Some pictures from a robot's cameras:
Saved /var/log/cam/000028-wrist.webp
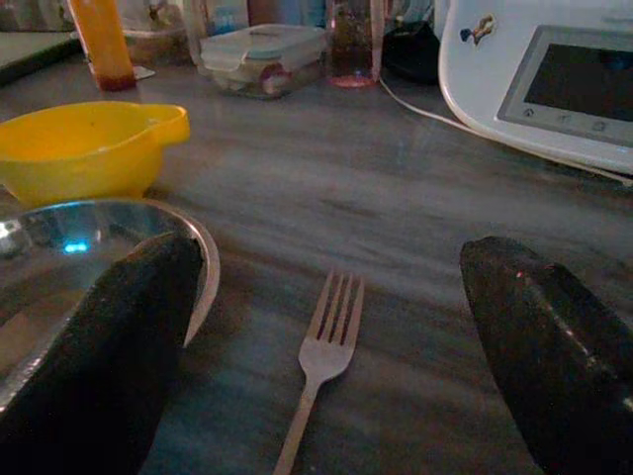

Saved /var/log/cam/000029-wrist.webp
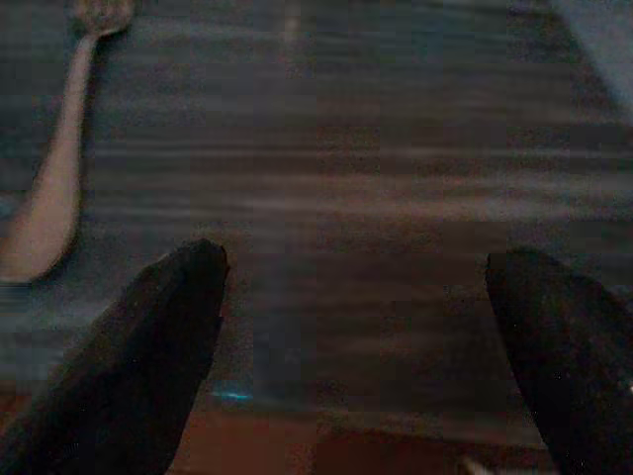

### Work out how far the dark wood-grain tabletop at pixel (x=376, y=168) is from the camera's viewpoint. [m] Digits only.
0.148

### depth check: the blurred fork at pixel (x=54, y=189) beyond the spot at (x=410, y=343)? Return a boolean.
True

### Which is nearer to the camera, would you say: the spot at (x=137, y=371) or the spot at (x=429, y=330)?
spot at (x=137, y=371)

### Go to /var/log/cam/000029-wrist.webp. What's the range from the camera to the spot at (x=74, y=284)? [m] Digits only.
0.112

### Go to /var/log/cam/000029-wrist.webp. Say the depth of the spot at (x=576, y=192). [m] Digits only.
0.148

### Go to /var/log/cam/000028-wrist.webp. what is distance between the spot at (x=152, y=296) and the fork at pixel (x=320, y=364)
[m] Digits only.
0.105

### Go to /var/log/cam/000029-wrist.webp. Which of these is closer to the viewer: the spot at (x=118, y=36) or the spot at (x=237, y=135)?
spot at (x=237, y=135)

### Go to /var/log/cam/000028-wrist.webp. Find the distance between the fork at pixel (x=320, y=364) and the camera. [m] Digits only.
0.162

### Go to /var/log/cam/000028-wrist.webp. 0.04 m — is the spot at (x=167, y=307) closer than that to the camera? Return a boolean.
False

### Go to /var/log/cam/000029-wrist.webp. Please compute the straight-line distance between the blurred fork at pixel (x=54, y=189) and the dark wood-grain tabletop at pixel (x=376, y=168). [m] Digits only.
0.109

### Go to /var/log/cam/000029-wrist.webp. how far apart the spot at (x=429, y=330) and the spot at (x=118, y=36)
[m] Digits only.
0.182

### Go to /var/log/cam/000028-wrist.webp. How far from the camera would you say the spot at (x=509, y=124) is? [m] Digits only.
0.321

